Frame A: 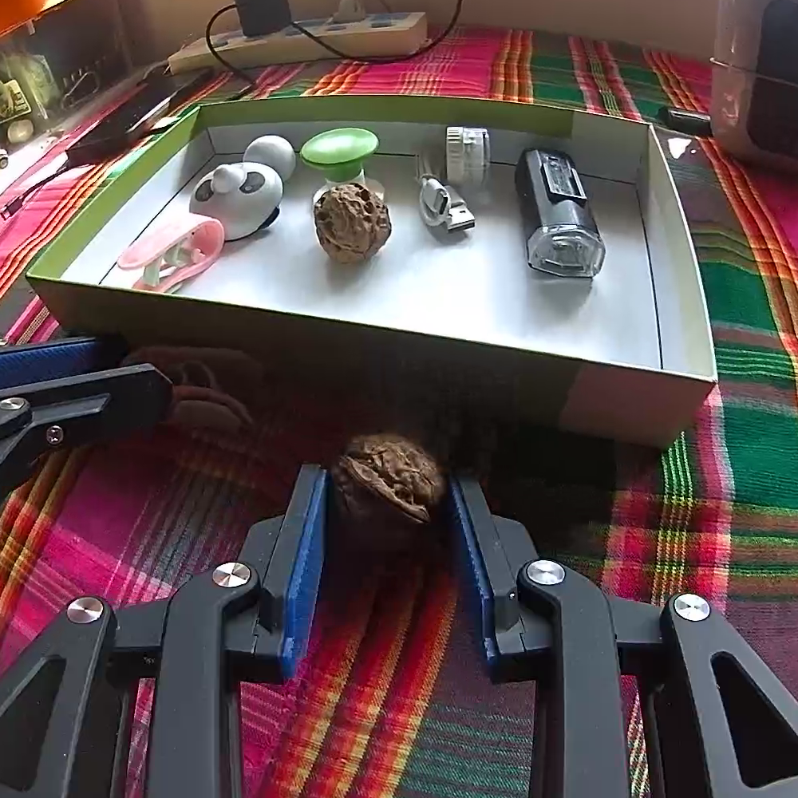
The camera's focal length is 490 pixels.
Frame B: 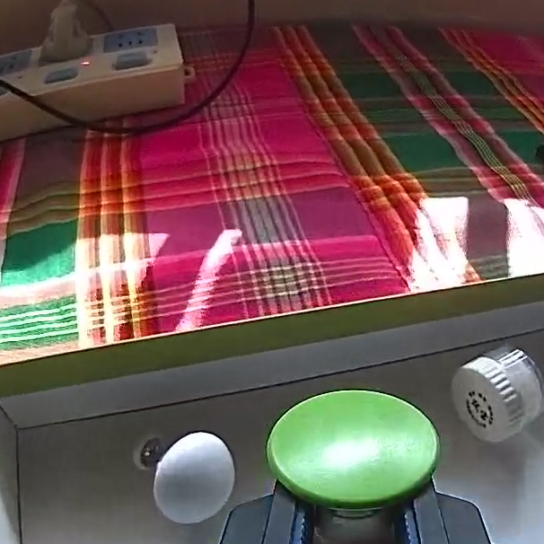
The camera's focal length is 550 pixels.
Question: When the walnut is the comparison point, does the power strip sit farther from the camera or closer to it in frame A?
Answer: farther

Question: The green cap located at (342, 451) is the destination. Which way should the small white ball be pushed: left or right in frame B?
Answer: right

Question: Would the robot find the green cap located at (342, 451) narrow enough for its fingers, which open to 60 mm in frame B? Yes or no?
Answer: Yes

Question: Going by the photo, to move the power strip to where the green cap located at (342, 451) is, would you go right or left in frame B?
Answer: right

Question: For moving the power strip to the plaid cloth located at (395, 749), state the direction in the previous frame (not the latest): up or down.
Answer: down

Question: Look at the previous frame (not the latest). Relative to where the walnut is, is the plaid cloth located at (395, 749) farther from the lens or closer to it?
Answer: closer

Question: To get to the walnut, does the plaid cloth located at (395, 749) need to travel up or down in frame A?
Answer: up

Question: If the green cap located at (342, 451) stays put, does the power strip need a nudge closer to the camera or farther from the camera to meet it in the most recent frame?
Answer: closer

